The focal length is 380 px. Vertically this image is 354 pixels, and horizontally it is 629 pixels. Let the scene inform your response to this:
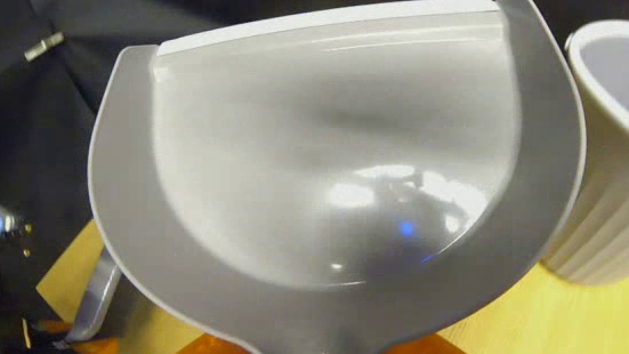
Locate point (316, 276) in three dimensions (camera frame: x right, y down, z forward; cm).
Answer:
(0.1, 4.7, 14.6)

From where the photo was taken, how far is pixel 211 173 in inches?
6.36

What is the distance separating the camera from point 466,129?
14.4 centimetres

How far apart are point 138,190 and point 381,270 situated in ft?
0.36

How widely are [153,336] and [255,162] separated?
29.8cm

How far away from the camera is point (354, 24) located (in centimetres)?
14.5

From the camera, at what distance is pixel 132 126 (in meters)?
0.15

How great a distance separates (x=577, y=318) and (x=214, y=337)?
1.253 ft

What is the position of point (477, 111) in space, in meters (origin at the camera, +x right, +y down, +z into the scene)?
(0.070, -0.031, 0.142)

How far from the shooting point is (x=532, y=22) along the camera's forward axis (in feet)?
0.41

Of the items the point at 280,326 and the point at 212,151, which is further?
the point at 212,151

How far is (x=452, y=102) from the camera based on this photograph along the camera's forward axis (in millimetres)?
144

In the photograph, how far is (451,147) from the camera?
146 mm

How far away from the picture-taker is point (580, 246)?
27.0 centimetres

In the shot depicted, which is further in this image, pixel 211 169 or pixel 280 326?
pixel 211 169

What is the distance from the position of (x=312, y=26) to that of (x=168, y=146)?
0.303 ft

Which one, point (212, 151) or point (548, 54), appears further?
point (212, 151)

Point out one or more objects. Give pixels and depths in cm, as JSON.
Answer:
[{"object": "dustpan", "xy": [335, 182], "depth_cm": 15.5}]
